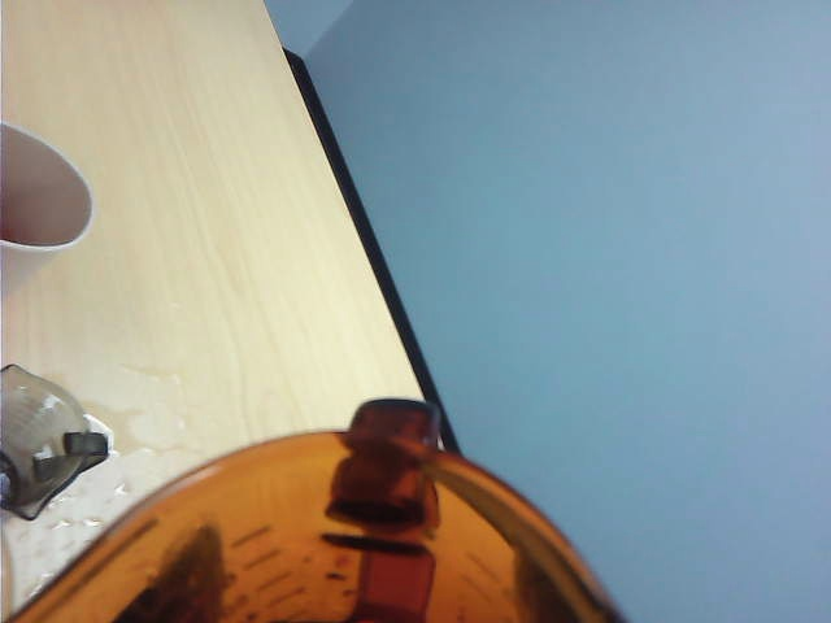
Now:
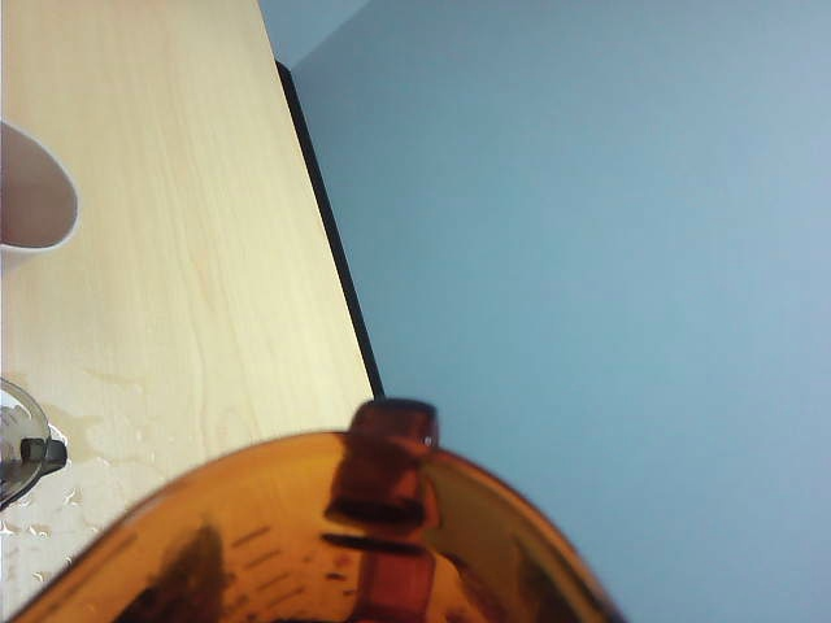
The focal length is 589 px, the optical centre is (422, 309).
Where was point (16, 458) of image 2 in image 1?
[60, 453]
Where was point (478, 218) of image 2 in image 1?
[505, 187]
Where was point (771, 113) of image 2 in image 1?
[804, 40]
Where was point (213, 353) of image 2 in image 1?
[247, 340]
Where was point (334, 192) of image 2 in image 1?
[359, 178]
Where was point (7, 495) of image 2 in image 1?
[50, 489]
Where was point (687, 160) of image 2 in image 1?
[719, 100]
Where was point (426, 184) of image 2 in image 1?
[450, 159]
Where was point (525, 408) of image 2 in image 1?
[571, 373]
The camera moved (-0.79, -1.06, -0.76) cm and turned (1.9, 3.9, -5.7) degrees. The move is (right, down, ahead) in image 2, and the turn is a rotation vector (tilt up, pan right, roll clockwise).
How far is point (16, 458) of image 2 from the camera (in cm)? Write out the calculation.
Same point in image 1: (60, 453)
Lens distortion: small
With the camera's turn undone = (60, 453) rotated by (-1.9, -3.9, 5.7) degrees = (-15, 440)
Shift in x = -15 - 16 = -31 px
Pixels from centre = -15 - 422 = -437 px
Depth = (focal length × move right - pixels from centre × move ahead) / shift = (589 × (-0.79) - (-437) × (-0.76)) / (-31) = (-465.31 - 332.12) / (-31) = -797.43 / (-31) = 25.7 cm
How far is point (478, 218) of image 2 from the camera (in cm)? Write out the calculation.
Same point in image 1: (505, 187)
Lens distortion: small
With the camera's turn undone = (505, 187) rotated by (-1.9, -3.9, 5.7) degrees = (475, 215)
Shift in x = 475 - 478 = -3 px, too small to triangulate
Estimated depth ≈ 178.2 cm
